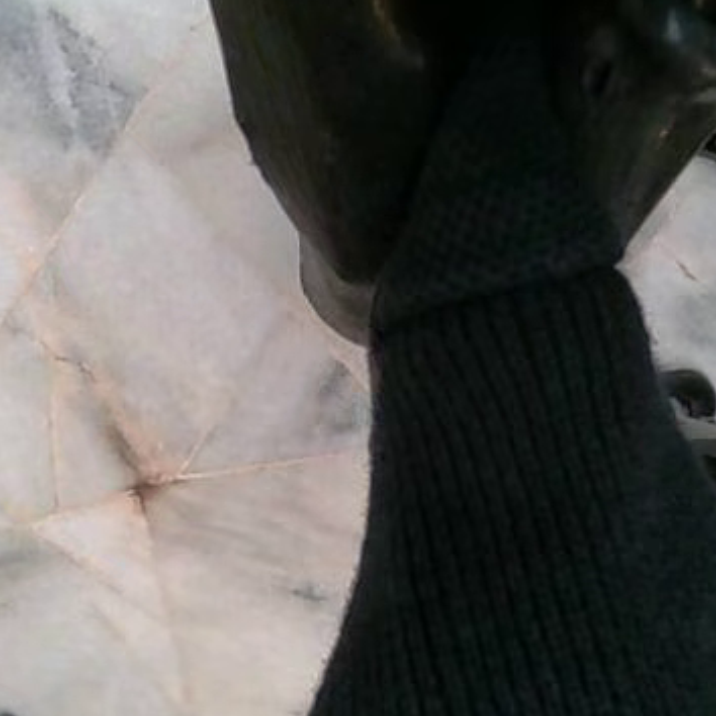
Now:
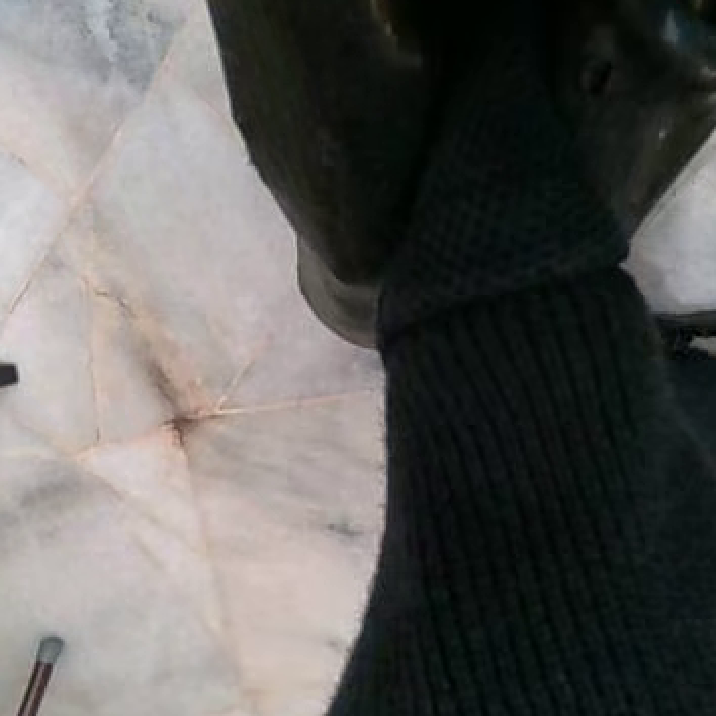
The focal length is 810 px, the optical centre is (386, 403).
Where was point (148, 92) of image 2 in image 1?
[110, 158]
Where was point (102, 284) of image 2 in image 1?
[61, 348]
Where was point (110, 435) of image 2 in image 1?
[68, 502]
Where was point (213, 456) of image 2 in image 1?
[175, 521]
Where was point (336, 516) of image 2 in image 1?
[302, 582]
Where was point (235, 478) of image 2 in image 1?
[198, 544]
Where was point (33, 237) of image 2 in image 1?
out of view
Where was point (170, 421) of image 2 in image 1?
[132, 487]
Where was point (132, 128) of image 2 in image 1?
[94, 194]
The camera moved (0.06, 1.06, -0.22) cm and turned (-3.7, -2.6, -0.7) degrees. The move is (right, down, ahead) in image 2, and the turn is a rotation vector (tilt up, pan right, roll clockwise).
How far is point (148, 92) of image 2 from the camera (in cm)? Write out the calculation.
In image 1: (110, 158)
Lens distortion: small
Without the rotation = (110, 158) rotated by (3.7, 2.6, 0.7) degrees = (148, 100)
Disparity in y = 100 - 92 = 8 px, too small to triangulate
Depth ≈ 75.1 cm
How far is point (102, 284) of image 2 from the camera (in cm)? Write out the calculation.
In image 1: (61, 348)
Lens distortion: small
Without the rotation = (61, 348) rotated by (3.7, 2.6, 0.7) degrees = (102, 293)
Disparity in y = 293 - 284 = 9 px, too small to triangulate
Depth ≈ 81.6 cm
